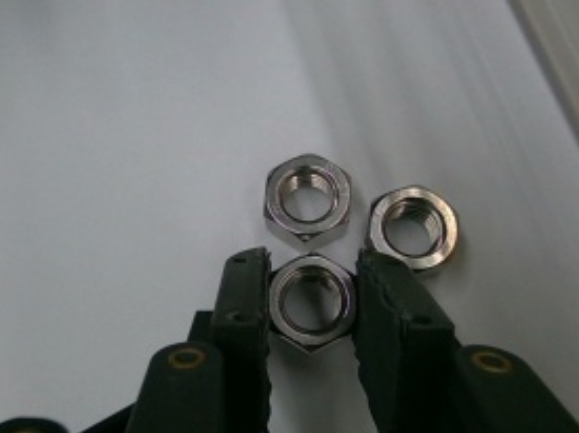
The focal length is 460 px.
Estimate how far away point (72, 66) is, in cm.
14.8
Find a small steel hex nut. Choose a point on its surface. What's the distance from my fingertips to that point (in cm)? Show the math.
Where the fingertips would meet: at (302, 278), depth ≈ 11.2 cm
Small steel hex nut: at (411, 202), depth ≈ 11.8 cm
Ahead = object depth − fingertip depth = 11.8 − 11.2 = 0.6 cm
Right of the fingertips ≈ 2.9 cm
Down from the fingertips ≈ -1.9 cm
Total distance = √(ahead² + right² + down²) = √(0.6² + 2.9² + (-1.9)²) = 3.5 cm
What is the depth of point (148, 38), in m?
0.15
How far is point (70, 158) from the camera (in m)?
0.14
